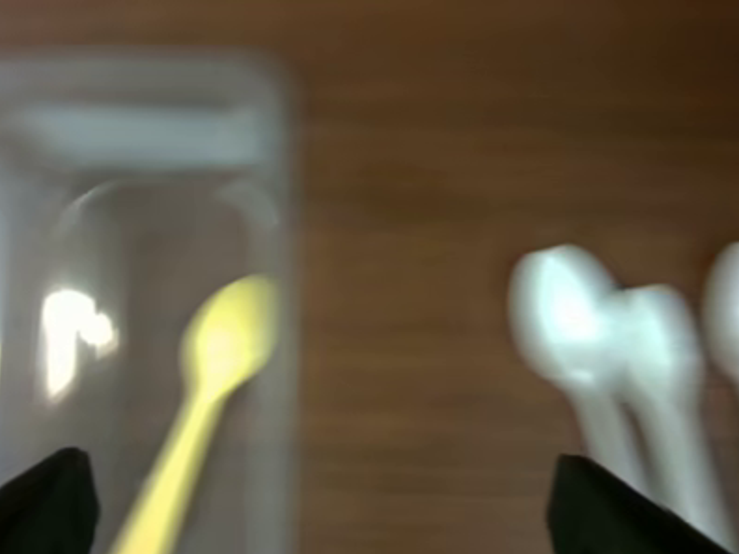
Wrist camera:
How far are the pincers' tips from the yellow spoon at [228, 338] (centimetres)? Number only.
18.6
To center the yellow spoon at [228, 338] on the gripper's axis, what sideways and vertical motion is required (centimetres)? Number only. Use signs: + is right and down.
-4.3, 7.7
